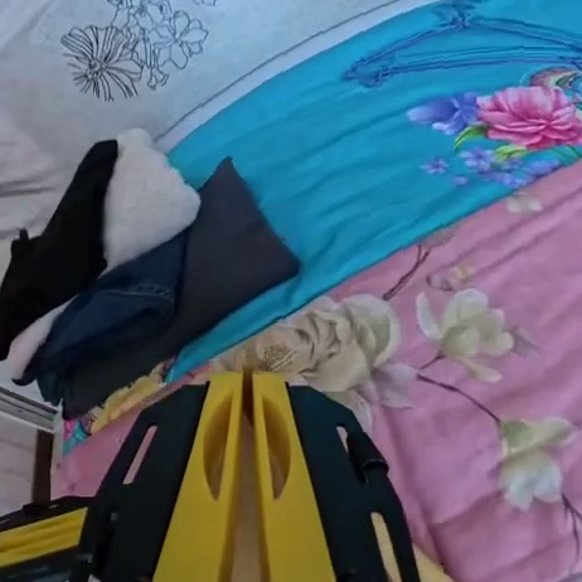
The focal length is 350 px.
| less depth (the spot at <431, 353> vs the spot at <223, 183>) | The spot at <431, 353>. |
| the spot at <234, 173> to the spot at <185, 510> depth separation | 0.345 m. |
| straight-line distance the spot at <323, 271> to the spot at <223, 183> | 0.176 m. |
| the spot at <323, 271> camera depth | 0.300 m. |
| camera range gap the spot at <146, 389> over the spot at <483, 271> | 0.068 m. |
